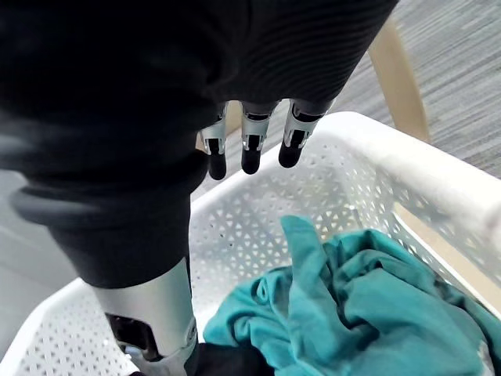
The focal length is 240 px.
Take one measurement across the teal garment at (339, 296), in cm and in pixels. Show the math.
Physical span ≈ 19.0 cm
Endpoints: (228, 296), (466, 296)
Span in the image = 466 − 228 = 238 px
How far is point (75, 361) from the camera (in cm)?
26.8
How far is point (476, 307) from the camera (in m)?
0.148
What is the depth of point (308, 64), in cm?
6.8
